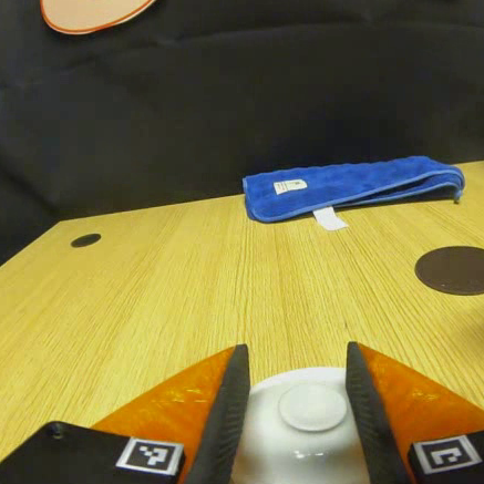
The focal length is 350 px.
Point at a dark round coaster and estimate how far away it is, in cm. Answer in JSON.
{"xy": [463, 270], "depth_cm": 31.7}
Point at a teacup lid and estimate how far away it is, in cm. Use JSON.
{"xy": [304, 438], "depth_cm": 10.2}
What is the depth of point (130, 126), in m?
0.58
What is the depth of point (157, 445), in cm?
6.4
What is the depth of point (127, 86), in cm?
54.6
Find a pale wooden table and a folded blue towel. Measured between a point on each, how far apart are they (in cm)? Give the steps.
Pale wooden table: pixel (158, 288), depth ≈ 36.6 cm
Folded blue towel: pixel (353, 186), depth ≈ 55.2 cm
Difference in the image plane ≈ 28.4 cm
Depth difference = 55.2 - 36.6 = 18.6 cm
Straight-line distance = √(difference in the image plane² + depth difference²) = √(28.4² + 18.6²) = 33.9 cm
